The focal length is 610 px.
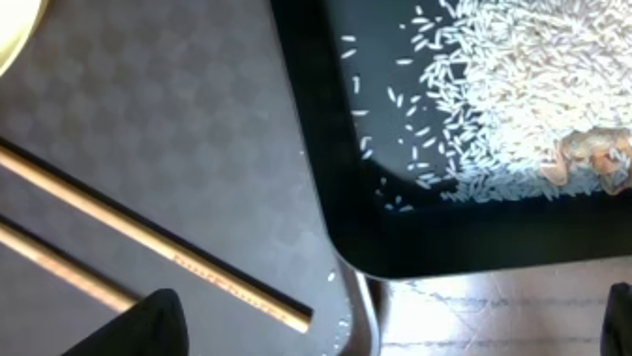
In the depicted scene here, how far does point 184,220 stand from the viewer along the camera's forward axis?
30.6 centimetres

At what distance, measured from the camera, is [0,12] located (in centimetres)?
28.2

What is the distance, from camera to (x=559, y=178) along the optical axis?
0.25 metres

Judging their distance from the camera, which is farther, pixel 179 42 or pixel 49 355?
pixel 49 355

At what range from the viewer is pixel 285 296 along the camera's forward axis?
310 millimetres

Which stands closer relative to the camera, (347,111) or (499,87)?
(499,87)

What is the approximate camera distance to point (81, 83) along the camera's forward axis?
290 millimetres

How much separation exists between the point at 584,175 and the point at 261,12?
15.2 cm

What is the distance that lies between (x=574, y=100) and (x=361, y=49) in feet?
0.29

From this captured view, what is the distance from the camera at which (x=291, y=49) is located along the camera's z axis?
0.796 ft

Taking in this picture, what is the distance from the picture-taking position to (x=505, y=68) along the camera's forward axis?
9.33 inches

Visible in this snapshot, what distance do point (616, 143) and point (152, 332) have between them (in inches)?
8.18

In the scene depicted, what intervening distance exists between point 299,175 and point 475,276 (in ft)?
0.31

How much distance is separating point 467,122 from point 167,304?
0.18 m

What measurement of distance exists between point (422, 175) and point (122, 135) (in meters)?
0.14

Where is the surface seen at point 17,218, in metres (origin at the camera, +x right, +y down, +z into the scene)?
(-0.150, 0.019, 0.329)

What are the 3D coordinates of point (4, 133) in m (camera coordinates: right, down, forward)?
(-0.149, -0.022, 0.311)

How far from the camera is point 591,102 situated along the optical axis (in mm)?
231

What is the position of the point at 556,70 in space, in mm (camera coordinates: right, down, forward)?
(95, -42, 229)

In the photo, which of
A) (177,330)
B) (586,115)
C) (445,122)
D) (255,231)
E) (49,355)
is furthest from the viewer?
(49,355)

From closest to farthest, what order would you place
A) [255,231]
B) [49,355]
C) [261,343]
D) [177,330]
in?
[177,330], [255,231], [261,343], [49,355]

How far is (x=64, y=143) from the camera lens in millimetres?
305

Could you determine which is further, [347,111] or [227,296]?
[227,296]
